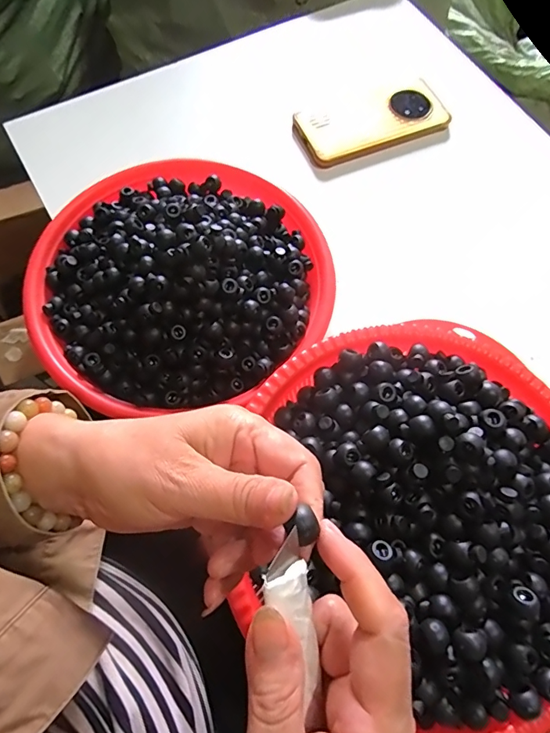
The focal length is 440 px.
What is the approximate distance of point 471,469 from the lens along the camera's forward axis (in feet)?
0.833

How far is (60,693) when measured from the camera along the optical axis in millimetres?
165

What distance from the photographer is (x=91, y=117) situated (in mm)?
502

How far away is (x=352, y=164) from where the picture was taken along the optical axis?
46.1cm

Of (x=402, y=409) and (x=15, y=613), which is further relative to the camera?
(x=402, y=409)

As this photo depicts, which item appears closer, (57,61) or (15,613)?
(15,613)

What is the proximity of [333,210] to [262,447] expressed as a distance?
327mm

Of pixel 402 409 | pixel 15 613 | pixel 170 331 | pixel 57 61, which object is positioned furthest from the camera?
pixel 57 61

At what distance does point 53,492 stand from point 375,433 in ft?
0.570

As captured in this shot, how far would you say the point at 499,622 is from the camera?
0.238 m

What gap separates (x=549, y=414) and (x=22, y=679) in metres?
0.304

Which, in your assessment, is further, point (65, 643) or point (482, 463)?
point (482, 463)

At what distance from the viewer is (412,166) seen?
18.33 inches

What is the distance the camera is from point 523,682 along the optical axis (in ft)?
0.750

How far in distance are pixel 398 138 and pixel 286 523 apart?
444 mm

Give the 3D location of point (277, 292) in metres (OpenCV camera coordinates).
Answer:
(0.002, -0.061, 0.363)

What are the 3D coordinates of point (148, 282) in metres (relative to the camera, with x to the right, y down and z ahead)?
(-0.096, -0.064, 0.337)

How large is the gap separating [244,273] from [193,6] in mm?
474

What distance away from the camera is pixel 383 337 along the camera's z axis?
11.85 inches

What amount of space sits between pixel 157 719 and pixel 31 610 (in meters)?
0.149

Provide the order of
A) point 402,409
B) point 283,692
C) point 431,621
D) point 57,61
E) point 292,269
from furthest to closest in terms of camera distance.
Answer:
point 57,61
point 292,269
point 402,409
point 431,621
point 283,692

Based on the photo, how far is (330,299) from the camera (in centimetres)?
37.3

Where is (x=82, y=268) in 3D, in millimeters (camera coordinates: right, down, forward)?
(-161, -82, 373)
